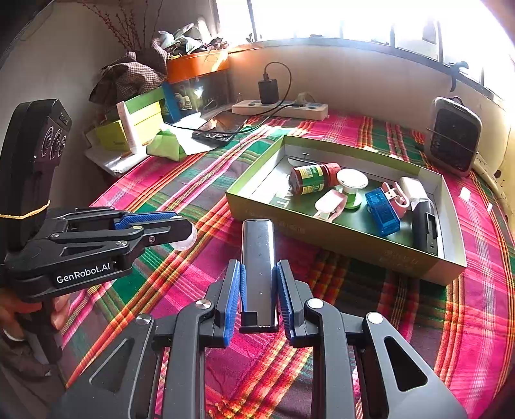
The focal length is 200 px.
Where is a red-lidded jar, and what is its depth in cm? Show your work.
Location: (311, 178)
Edge pixels: (313, 164), (318, 191)
Span in the image = √((318 − 313)² + (191 − 164)²) = 27 px
Actual span ≈ 3.0 cm
Depth = focal length × actual span / span in the image = 200 × 3.0 / 27 = 22.2 cm
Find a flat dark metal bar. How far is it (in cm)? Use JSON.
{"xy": [259, 267], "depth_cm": 11.4}
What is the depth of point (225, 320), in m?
0.070
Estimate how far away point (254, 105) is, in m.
0.470
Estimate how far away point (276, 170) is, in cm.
26.6
